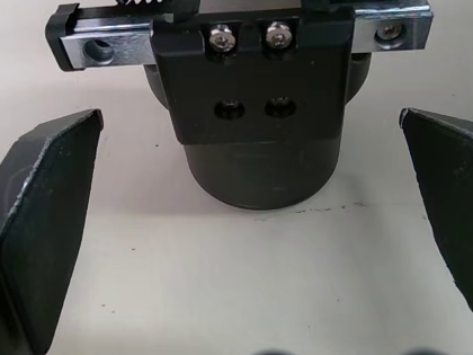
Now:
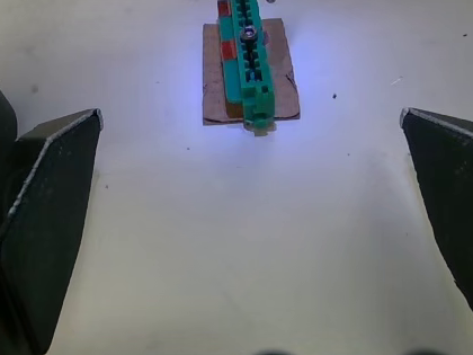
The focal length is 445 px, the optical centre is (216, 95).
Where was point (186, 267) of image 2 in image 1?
out of view
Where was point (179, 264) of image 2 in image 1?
out of view
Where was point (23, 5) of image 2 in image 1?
hidden
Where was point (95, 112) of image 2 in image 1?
on the gripper
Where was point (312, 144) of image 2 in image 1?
out of view
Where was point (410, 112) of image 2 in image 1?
on the gripper
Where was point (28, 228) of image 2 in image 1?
on the gripper
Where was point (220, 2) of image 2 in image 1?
out of view
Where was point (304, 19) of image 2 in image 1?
out of view
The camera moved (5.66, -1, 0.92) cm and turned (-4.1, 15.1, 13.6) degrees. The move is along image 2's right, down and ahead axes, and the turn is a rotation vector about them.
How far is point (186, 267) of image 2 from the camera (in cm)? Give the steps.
In image 1: out of view, so can't triangulate
Depth ~ 10.3 cm
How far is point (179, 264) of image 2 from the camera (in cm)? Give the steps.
In image 1: out of view, so can't triangulate
Depth ~ 10.4 cm
